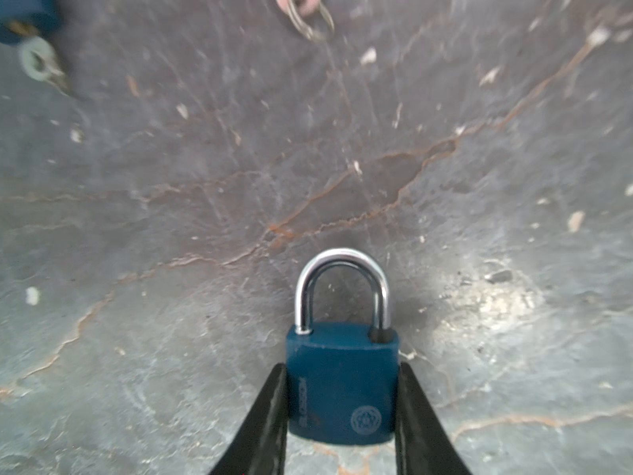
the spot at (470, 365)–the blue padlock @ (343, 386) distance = 54 millimeters
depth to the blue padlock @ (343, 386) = 85 millimeters
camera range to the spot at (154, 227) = 114 millimeters
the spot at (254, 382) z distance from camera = 118 millimeters
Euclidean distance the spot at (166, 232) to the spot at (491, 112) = 129 millimeters
